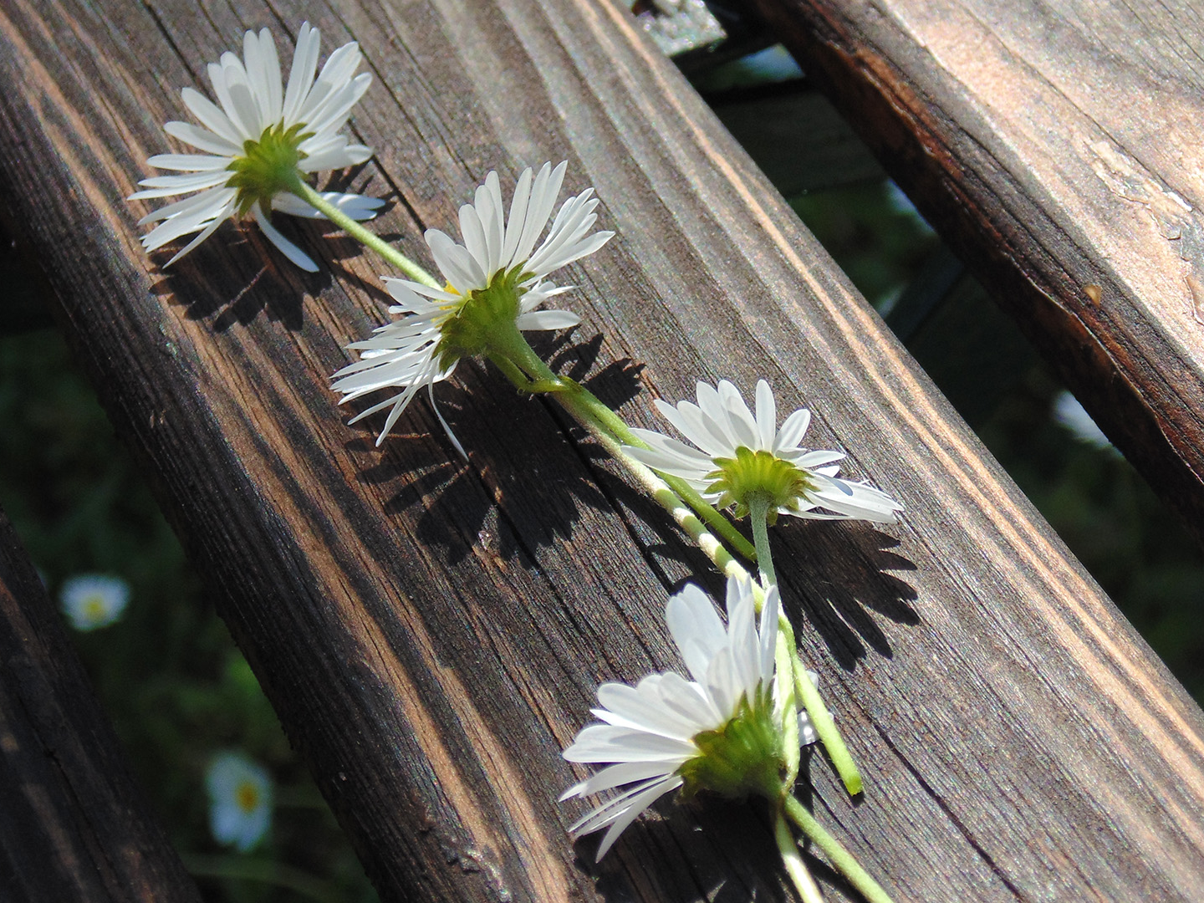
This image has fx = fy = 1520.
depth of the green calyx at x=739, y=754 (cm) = 11.7
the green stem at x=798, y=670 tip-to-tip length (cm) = 2.5
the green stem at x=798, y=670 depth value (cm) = 12.6
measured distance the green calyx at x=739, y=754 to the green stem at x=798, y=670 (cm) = 1.2
